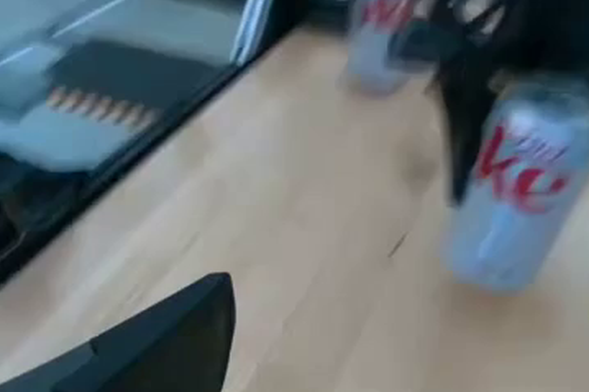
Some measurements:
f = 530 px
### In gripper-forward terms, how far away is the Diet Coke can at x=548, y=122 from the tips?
About 178 mm, forward only.

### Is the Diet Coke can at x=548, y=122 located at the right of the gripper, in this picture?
Yes

